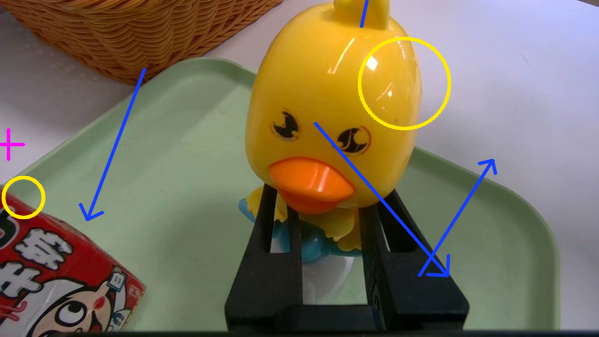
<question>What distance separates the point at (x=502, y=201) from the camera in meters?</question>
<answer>As far as I can tell, the point at (x=502, y=201) is 0.188 m from the camera.</answer>
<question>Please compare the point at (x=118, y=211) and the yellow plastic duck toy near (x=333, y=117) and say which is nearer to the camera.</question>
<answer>Between the yellow plastic duck toy near (x=333, y=117) and the point at (x=118, y=211), the nearer to the camera turns out to be the yellow plastic duck toy near (x=333, y=117).</answer>
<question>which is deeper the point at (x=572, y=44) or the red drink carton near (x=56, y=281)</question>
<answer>Of the point at (x=572, y=44) and the red drink carton near (x=56, y=281), the more remote from the camera is the point at (x=572, y=44).</answer>
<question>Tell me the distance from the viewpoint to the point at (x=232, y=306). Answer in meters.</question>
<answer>The estimated depth of the point at (x=232, y=306) from the camera is 0.063 m.</answer>
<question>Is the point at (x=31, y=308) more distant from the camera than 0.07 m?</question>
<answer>yes</answer>
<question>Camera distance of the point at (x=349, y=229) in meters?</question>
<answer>The range from the camera to the point at (x=349, y=229) is 0.106 m.</answer>
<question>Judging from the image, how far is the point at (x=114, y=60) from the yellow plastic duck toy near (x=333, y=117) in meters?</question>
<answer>The distance separating the point at (x=114, y=60) and the yellow plastic duck toy near (x=333, y=117) is roughly 0.186 m.</answer>
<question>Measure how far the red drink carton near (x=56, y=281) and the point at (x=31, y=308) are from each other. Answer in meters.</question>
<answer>As the crow flies, the red drink carton near (x=56, y=281) to the point at (x=31, y=308) is 0.008 m.</answer>
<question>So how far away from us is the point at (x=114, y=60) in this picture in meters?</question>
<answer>The point at (x=114, y=60) has a depth from the camera of 0.191 m.</answer>
